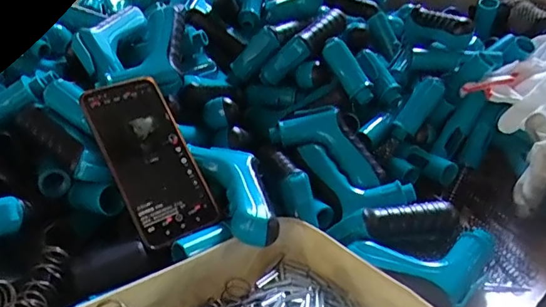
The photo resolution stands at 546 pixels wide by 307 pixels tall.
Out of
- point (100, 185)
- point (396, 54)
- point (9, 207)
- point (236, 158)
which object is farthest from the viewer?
point (396, 54)

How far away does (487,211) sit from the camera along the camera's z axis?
529mm

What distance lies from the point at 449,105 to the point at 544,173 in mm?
150

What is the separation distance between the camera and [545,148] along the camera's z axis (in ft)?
1.577

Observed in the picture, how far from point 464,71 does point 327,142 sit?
21.9 cm

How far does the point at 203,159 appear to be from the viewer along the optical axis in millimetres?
472

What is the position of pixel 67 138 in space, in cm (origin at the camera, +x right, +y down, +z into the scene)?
(-19.4, -1.4, 44.7)

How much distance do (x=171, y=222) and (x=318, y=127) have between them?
202 millimetres

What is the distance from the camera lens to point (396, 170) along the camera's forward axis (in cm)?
56.7

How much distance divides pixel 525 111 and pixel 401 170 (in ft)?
0.536

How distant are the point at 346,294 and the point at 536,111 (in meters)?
0.315

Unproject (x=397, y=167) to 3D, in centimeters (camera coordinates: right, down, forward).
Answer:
(15.0, 1.7, 56.8)

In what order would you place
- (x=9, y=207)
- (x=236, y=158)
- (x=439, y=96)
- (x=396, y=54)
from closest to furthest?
(x=9, y=207) < (x=236, y=158) < (x=439, y=96) < (x=396, y=54)

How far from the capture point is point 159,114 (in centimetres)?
46.9

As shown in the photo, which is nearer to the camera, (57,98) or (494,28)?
(57,98)

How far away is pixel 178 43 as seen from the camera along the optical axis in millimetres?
519

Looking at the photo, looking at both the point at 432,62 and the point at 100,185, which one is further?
the point at 432,62

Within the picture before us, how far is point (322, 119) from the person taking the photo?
543mm

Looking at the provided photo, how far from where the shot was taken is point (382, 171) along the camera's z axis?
0.530 meters

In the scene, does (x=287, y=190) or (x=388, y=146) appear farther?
(x=388, y=146)

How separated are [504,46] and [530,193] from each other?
0.242 m

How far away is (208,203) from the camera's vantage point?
17.87 inches

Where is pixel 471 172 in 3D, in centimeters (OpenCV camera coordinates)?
(23.4, 2.2, 55.8)
